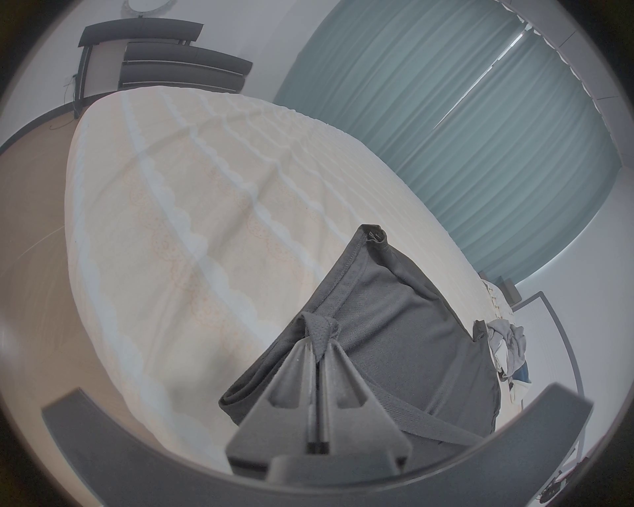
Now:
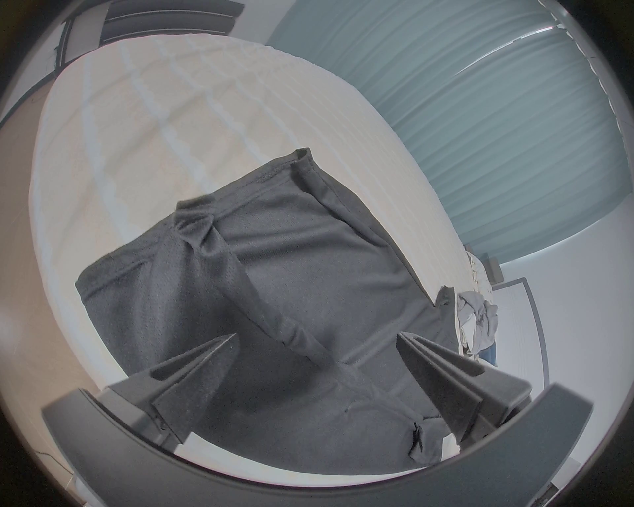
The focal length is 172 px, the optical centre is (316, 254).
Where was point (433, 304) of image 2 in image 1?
[473, 339]
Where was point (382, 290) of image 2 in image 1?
[442, 338]
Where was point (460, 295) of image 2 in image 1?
[488, 325]
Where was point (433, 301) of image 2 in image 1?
[472, 337]
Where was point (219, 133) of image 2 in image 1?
[305, 214]
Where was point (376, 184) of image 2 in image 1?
[412, 240]
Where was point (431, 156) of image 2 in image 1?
[435, 195]
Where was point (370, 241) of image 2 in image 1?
[426, 298]
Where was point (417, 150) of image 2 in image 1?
[422, 191]
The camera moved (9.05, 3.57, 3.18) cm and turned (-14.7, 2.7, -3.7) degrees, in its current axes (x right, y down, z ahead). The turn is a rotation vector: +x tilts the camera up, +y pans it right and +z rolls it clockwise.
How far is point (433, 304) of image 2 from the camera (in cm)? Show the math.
Same point in image 1: (473, 339)
Lens distortion: too large to triangulate
Estimated depth ≈ 33.5 cm
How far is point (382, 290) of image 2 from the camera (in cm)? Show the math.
Same point in image 1: (442, 338)
Lens distortion: too large to triangulate
Estimated depth ≈ 22.0 cm
